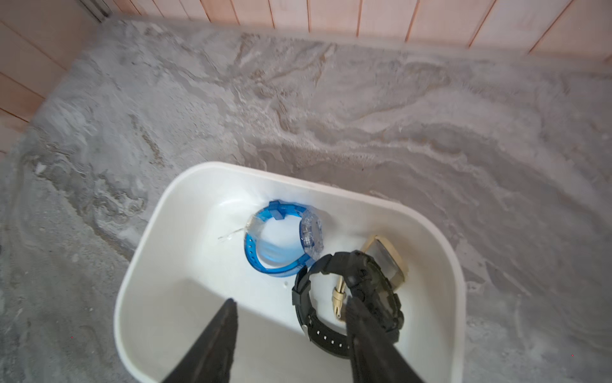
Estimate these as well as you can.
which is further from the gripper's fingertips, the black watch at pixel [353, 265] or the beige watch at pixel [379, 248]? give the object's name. The beige watch.
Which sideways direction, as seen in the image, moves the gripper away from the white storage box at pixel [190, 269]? Right.
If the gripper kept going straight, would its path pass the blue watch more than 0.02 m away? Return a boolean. True
